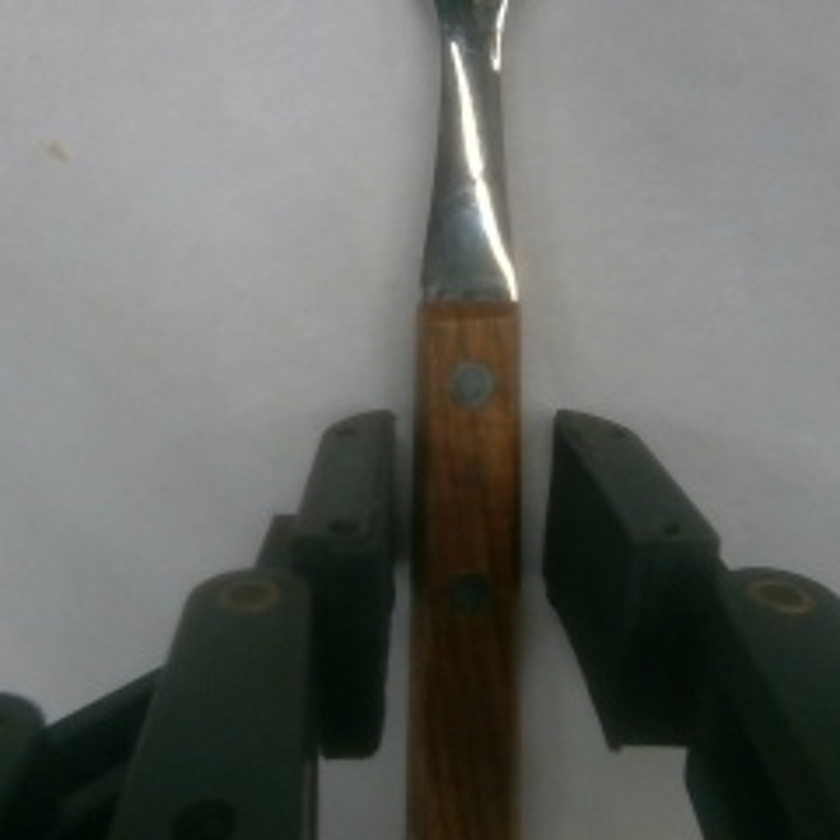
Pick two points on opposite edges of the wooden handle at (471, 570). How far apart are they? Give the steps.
True span ≈ 1.1 cm
Edge pixels: (413, 569), (515, 571)
Apparent span = √((515 − 413)² + (571 − 569)²) = 102 px
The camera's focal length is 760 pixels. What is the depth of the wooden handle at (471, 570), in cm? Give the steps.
Depth = focal length × true span ÷ apparent span = 760 × 1.1 ÷ 102 = 8.2 cm
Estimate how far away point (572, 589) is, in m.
0.08
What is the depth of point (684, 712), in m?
0.07
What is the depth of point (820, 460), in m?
0.11
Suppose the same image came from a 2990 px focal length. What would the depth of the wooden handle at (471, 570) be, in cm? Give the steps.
Depth = focal length × true span ÷ apparent span = 2990 × 1.1 ÷ 102 = 32.2 cm
